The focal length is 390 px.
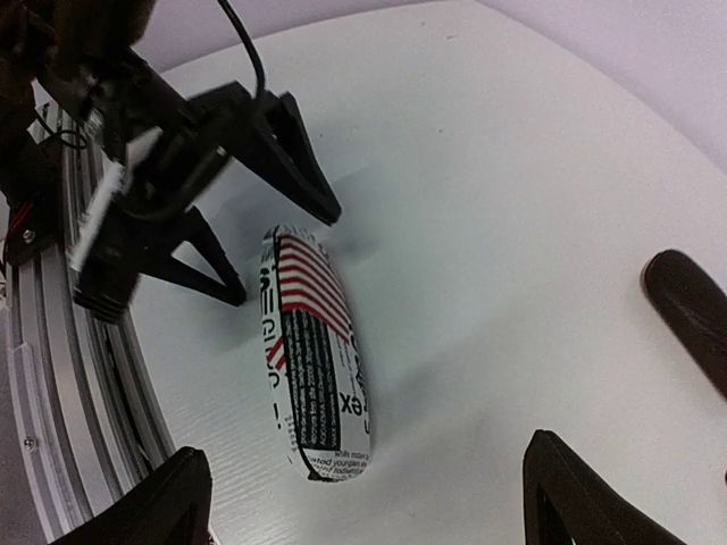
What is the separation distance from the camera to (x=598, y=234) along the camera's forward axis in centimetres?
30.8

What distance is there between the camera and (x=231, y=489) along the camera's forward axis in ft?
0.675

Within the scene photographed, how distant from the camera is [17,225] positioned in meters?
0.294

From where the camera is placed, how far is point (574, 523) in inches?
2.45

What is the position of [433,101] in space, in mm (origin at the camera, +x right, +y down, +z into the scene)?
(88, -196, 410)

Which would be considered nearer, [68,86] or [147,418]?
[68,86]

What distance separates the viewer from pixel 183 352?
0.835 ft

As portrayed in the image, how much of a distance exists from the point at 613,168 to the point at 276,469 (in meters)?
0.433

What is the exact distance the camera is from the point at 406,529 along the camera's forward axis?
19.4 cm

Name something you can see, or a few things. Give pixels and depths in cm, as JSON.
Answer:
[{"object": "striped case", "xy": [312, 363], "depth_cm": 19.2}]

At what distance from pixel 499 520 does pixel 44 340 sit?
355mm

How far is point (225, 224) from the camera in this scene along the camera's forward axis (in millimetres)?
315

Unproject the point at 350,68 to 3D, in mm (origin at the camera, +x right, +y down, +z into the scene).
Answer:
(-7, -261, 451)

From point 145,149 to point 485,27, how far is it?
0.605 m

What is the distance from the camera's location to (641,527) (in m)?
0.048

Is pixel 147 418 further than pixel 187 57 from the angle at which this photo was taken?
No

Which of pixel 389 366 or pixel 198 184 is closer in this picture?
pixel 198 184

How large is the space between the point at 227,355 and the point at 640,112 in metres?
0.601
